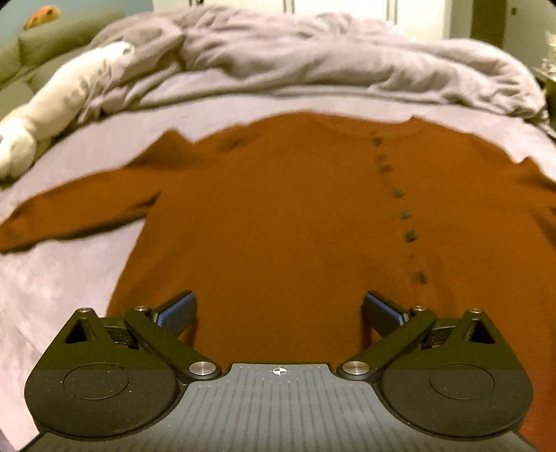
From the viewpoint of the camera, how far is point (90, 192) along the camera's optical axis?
281mm

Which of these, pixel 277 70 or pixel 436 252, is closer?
pixel 436 252

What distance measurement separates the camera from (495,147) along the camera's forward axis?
0.953 ft

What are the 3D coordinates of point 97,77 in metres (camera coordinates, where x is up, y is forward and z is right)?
(0.429, 0.503, -0.508)

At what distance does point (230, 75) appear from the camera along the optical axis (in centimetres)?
50.2

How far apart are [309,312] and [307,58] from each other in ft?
1.67

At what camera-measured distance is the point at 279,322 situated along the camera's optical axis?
14.7 centimetres

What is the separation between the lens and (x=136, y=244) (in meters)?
0.20

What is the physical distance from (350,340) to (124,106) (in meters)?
0.70

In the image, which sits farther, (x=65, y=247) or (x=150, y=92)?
(x=150, y=92)

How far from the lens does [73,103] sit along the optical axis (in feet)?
1.56

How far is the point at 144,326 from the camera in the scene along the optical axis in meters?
0.08

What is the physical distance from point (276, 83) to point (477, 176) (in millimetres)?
419

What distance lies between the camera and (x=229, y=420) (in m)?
0.04

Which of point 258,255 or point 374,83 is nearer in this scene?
point 258,255

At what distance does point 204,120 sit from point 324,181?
0.936ft

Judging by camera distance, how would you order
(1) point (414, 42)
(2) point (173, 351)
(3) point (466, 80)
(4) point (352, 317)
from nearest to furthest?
(2) point (173, 351) < (4) point (352, 317) < (3) point (466, 80) < (1) point (414, 42)

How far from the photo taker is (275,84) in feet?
1.59

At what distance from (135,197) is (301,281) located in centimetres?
20.5

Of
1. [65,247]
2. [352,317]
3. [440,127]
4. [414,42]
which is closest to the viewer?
[352,317]

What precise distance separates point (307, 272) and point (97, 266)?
19.6 centimetres

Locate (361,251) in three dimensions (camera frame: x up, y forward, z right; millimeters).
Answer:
(-16, 183, 61)

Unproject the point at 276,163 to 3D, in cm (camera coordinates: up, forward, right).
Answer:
(7.4, 28.6, -0.3)
